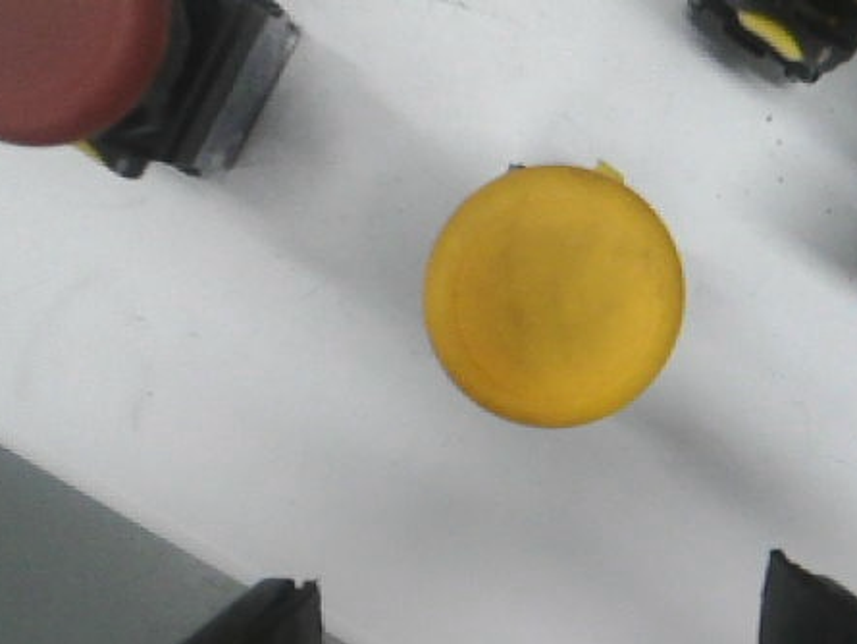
1. the yellow button @ (555, 268) broader than 0.08 m
Answer yes or no.
no
2. How distant is the red button @ (37, 72) from the yellow button @ (555, 268)?
0.074 m
